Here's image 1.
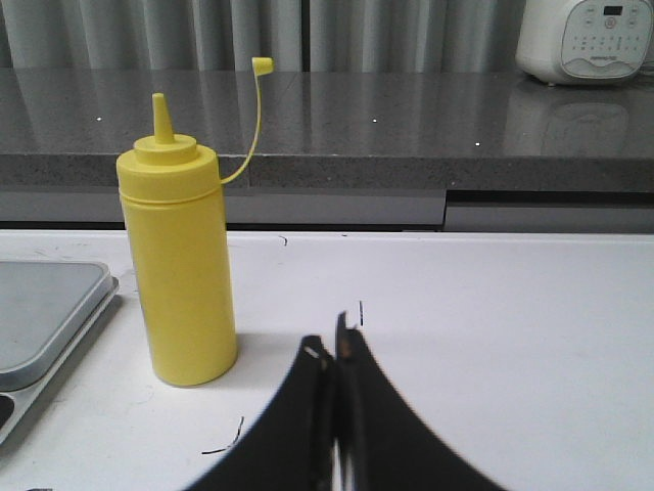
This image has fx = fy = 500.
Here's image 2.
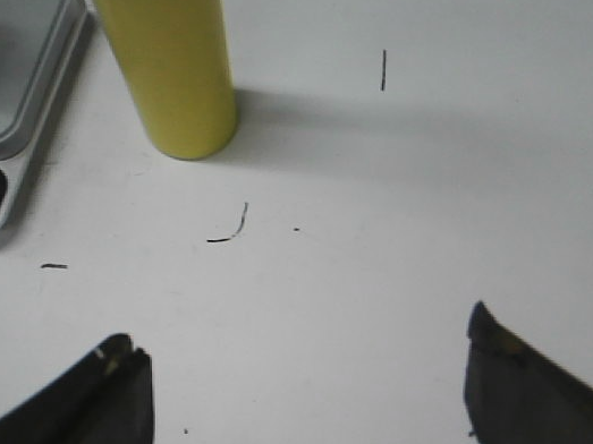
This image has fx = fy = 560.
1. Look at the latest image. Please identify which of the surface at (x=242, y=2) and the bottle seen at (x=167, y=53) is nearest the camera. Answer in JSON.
{"estimate": "bottle seen at (x=167, y=53)"}
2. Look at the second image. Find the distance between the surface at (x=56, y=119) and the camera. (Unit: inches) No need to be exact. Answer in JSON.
{"estimate_in": 15}
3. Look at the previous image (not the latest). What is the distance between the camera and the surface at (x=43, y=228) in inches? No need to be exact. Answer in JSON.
{"estimate_in": 24}
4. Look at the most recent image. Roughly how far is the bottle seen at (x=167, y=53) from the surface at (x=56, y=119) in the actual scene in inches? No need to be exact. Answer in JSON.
{"estimate_in": 6}
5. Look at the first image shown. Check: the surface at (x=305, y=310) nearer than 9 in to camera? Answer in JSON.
{"estimate": false}
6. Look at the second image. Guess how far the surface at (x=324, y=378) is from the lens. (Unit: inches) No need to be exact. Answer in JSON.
{"estimate_in": 12}
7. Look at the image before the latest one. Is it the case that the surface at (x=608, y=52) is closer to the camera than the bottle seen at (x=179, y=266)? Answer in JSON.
{"estimate": false}
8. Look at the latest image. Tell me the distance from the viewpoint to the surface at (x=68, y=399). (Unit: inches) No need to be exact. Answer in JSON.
{"estimate_in": 3}
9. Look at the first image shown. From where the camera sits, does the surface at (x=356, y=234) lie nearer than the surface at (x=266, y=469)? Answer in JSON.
{"estimate": false}
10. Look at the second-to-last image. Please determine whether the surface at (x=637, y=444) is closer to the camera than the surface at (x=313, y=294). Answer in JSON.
{"estimate": true}
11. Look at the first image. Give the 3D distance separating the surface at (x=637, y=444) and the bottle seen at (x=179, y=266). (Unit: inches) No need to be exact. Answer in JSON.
{"estimate_in": 12}
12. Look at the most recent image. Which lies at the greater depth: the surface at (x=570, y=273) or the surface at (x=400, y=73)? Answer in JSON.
{"estimate": "surface at (x=400, y=73)"}
